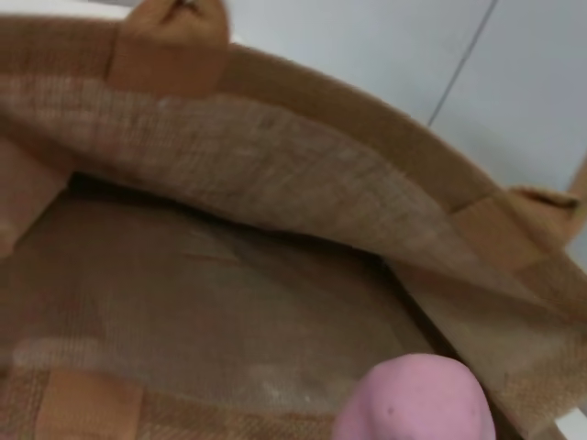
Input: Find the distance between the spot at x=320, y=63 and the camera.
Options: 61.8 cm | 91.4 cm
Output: 61.8 cm
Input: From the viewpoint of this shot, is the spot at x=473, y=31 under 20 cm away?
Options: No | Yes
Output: No
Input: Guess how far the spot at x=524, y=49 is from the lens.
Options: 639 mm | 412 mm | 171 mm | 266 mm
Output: 412 mm
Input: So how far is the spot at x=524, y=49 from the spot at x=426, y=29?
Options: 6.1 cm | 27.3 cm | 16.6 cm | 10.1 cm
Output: 10.1 cm
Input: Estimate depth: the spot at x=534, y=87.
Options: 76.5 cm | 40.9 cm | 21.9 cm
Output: 40.9 cm
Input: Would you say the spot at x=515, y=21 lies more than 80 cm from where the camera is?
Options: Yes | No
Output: No
